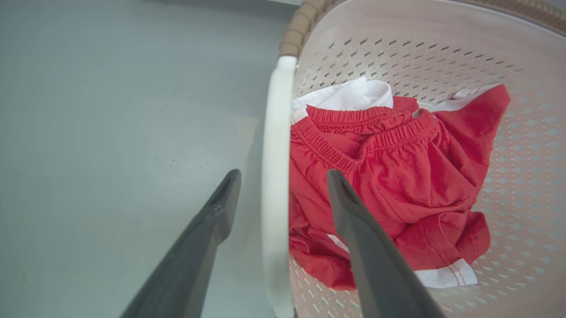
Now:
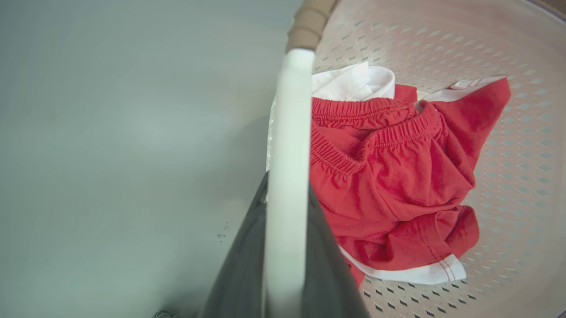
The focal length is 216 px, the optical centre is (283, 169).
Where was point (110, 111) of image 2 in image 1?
[71, 259]
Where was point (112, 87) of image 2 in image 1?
[75, 228]
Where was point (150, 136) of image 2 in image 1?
[123, 290]
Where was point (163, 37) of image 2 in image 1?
[145, 156]
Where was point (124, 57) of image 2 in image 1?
[92, 187]
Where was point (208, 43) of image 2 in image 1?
[206, 158]
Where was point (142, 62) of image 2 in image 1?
[115, 192]
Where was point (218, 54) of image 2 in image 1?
[219, 171]
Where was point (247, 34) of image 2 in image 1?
[258, 140]
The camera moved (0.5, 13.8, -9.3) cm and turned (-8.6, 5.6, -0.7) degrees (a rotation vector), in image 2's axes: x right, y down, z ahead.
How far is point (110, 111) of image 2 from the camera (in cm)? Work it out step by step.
Match in image 1: (71, 259)
Lens distortion: too large to triangulate
Estimated depth ≈ 28.8 cm
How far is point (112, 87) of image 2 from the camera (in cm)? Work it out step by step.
Match in image 1: (75, 228)
Lens distortion: too large to triangulate
Estimated depth ≈ 28.5 cm
